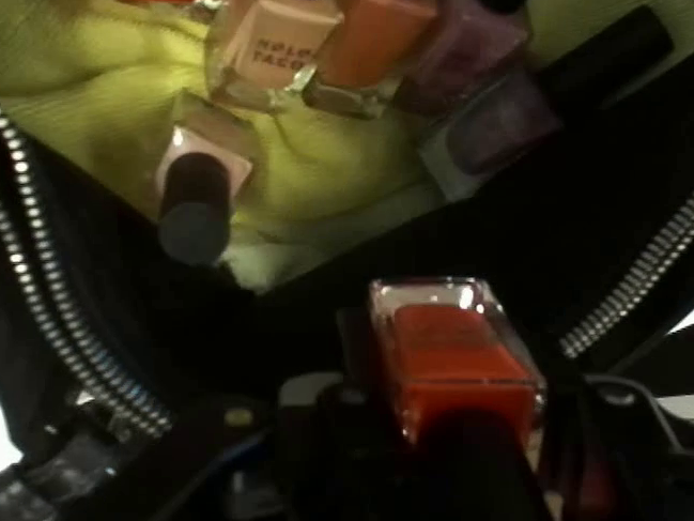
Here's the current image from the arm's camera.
From where the camera stands, is the peach bottle at (287, 11) or pixel (37, 449) closer?
Answer: Pixel (37, 449)
At what distance from the camera does the red bottle at (450, 343) appear?
Answer: About 14.3 cm
What's the distance to the orange bottle at (382, 17) from the camera position?
Answer: About 21.9 cm
